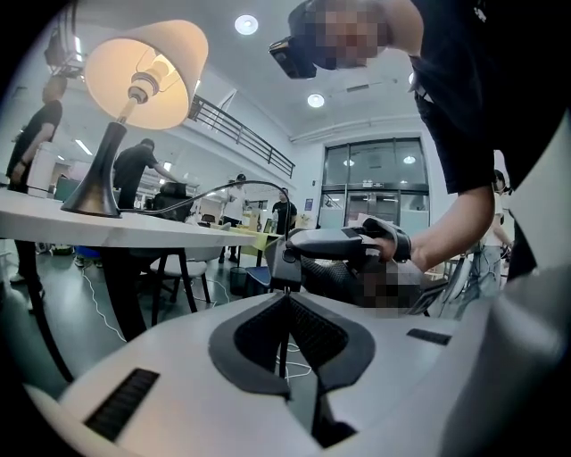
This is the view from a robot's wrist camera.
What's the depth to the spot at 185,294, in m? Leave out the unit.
1.093
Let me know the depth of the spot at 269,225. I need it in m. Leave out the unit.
2.149
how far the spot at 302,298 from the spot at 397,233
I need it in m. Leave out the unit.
0.146
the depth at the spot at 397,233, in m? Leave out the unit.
0.142
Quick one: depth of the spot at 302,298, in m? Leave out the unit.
0.094
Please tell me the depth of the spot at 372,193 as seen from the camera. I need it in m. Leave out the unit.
4.038
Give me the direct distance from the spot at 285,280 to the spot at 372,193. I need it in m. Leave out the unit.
5.049
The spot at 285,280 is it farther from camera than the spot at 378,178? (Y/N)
N
